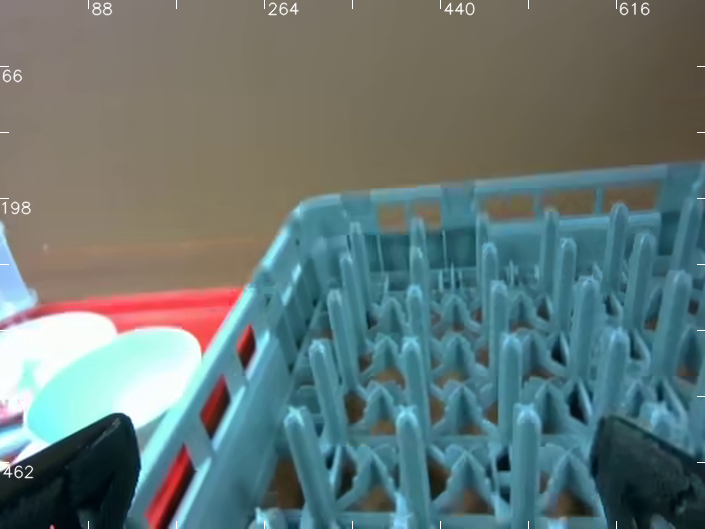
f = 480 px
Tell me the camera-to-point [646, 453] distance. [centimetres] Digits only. 7.6
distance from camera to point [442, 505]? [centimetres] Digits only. 26.0
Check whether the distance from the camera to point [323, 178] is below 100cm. yes
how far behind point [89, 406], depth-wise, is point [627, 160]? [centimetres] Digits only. 18.1
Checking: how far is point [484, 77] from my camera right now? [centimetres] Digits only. 53.5
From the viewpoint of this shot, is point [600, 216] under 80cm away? yes
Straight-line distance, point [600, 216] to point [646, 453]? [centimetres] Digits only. 40.2
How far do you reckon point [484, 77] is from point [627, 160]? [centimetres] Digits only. 19.9
